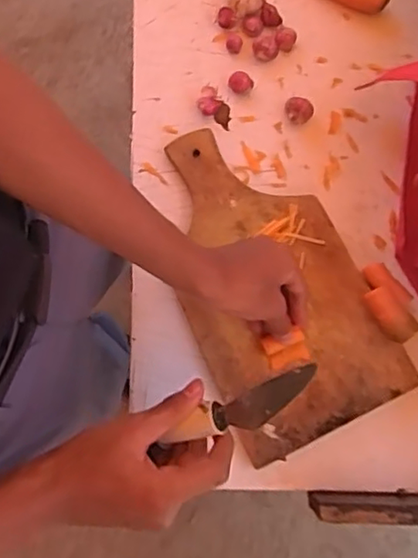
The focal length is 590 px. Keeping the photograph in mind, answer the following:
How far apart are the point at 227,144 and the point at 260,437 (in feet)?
0.899

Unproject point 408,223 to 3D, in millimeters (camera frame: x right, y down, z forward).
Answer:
(189, -61, 592)

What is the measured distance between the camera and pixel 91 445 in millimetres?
446

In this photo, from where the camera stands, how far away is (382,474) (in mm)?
577

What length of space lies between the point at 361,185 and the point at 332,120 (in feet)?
0.246

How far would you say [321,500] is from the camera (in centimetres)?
55.6

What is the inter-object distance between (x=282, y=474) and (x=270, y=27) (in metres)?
0.438

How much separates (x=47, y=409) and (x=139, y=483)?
12.1 centimetres

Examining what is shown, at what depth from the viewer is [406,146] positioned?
2.010 ft

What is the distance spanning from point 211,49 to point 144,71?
80 mm

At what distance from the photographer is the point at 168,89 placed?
616 mm

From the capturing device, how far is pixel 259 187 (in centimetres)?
60.4

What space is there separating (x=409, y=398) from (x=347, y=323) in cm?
8.3

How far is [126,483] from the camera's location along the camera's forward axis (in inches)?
17.19

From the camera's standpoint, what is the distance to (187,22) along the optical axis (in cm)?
63.1

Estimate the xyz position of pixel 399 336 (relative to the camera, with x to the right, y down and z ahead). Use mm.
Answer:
(160, 39, 554)

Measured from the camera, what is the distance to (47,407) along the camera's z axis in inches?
20.17

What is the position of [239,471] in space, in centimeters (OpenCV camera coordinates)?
(2.2, 15.3, 57.4)
